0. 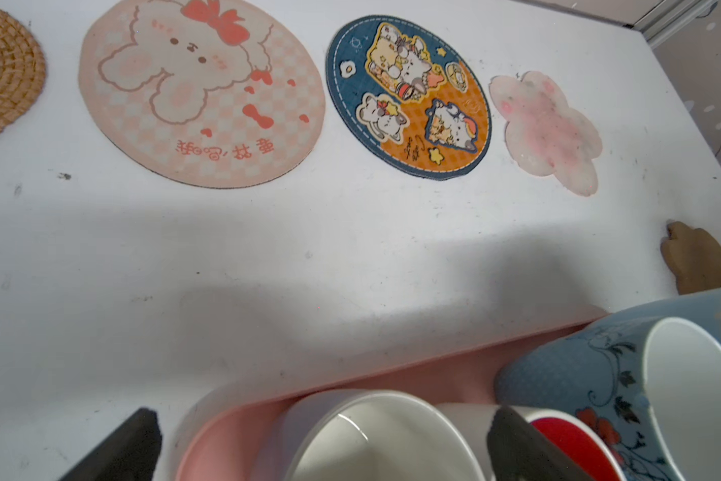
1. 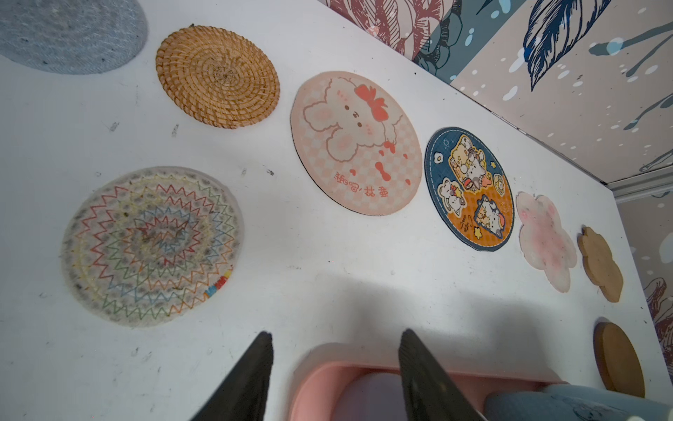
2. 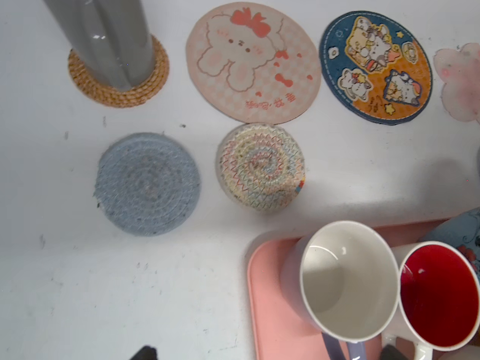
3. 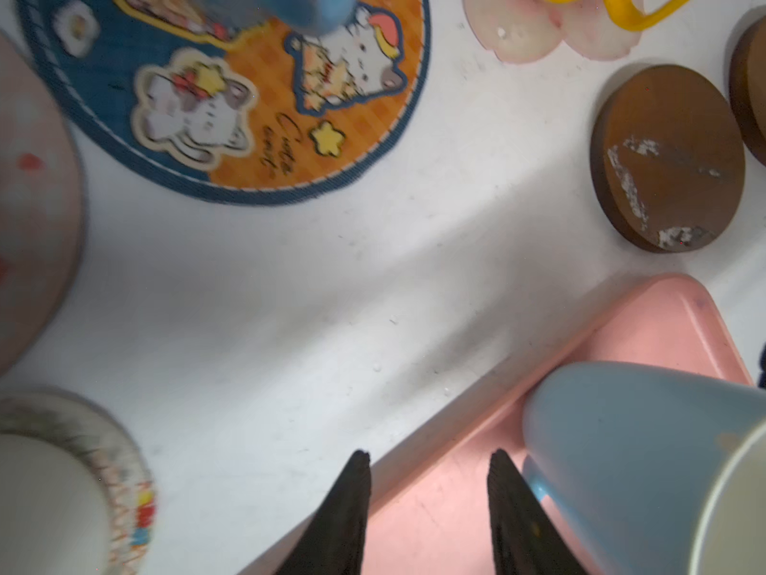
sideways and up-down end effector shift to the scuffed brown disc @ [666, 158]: right 146 millimeters, then up 61 millimeters
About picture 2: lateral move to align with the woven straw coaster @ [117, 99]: left 169 millimeters
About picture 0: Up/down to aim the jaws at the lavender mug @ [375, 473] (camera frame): down
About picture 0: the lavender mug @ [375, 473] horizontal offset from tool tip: right 30 millimeters
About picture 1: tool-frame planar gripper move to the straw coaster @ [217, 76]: left 112 millimeters, then up 89 millimeters
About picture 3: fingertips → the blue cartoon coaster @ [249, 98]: 167 millimeters
